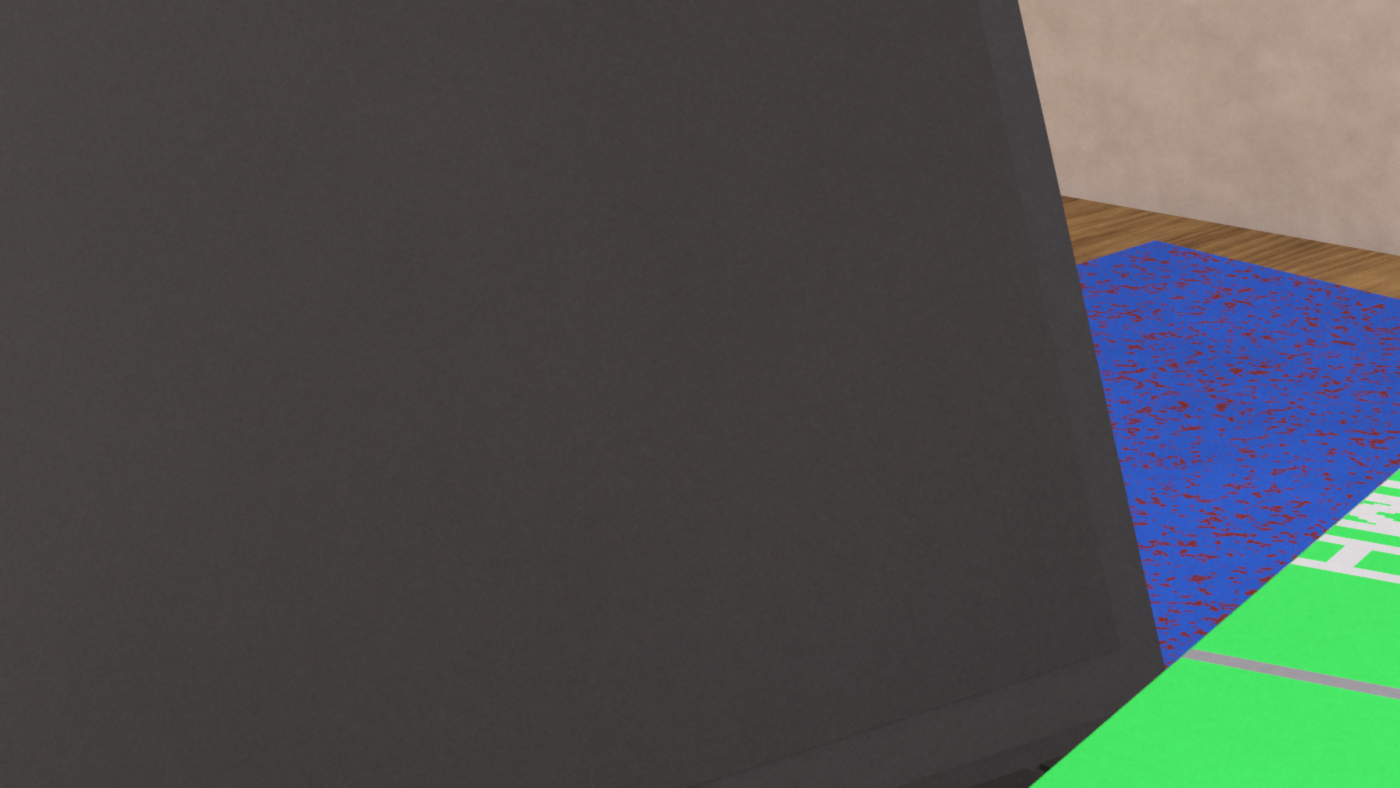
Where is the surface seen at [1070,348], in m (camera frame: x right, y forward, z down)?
(0.056, 0.701, -0.007)

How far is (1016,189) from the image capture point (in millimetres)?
697

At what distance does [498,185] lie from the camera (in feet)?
2.073

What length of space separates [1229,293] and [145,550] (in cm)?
42.0

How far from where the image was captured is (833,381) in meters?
0.668

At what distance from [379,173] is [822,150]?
8.1 centimetres

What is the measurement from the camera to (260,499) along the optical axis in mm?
599

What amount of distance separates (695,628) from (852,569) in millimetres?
31

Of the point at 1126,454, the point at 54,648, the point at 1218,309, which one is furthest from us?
the point at 1218,309

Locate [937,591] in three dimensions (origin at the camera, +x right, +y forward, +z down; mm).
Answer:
(34, 676, 29)

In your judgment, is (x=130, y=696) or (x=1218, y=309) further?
(x=1218, y=309)

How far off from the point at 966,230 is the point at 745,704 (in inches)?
3.35

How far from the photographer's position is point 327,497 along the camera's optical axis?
607 millimetres

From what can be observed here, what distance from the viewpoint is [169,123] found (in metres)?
0.597

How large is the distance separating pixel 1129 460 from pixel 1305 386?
0.063 meters

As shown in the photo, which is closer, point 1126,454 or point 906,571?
point 906,571

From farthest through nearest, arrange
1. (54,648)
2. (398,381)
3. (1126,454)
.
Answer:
(1126,454), (398,381), (54,648)

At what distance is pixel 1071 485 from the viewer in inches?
27.45

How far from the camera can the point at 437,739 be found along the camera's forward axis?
2.012 ft

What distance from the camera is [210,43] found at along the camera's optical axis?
60.3 centimetres

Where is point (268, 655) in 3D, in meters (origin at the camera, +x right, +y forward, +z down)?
(-0.055, 0.597, 0.033)

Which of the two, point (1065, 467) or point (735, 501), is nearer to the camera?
point (735, 501)

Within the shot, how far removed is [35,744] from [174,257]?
6.6 cm
